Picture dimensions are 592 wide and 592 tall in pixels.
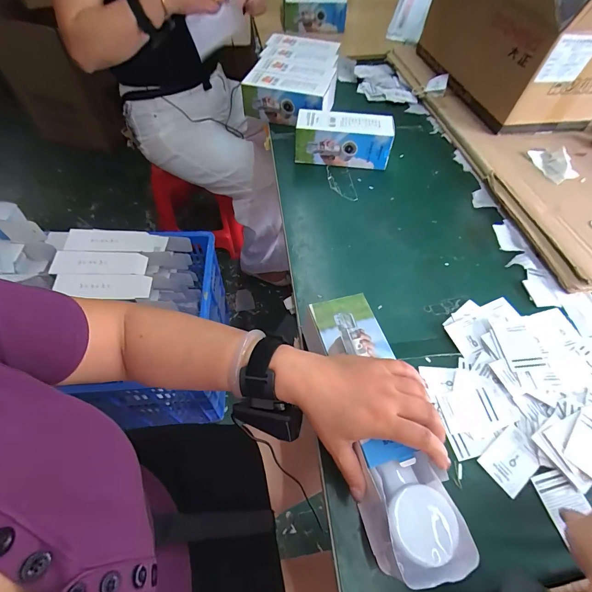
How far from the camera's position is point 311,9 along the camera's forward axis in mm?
955

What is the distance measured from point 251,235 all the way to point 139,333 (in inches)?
31.52

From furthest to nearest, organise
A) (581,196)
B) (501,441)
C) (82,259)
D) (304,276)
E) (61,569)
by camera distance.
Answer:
(82,259), (581,196), (304,276), (501,441), (61,569)

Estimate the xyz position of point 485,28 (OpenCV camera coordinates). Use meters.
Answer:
(0.390, -0.551, 0.664)

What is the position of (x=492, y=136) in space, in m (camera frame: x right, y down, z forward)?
(0.405, -0.329, 0.664)

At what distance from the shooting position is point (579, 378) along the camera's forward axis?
0.395 metres

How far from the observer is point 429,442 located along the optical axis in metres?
0.278

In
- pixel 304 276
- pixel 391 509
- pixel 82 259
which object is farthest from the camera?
pixel 82 259

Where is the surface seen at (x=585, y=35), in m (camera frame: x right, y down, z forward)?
(0.476, -0.429, 0.530)

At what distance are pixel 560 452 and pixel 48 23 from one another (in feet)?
6.265

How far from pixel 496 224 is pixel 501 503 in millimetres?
415

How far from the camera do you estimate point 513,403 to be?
1.264ft

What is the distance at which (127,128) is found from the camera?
910 mm

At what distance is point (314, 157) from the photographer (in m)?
0.632

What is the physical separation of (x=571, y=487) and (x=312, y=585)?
37.2cm

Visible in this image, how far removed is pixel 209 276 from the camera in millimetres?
955

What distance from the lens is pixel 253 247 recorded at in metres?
1.159

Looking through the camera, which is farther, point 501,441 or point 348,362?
point 501,441

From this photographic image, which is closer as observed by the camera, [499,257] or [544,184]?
[499,257]

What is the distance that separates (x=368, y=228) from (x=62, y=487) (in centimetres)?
49.4

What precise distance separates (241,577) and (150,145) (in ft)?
3.634

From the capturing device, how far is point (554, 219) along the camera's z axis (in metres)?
0.542

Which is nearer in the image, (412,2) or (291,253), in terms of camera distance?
(291,253)
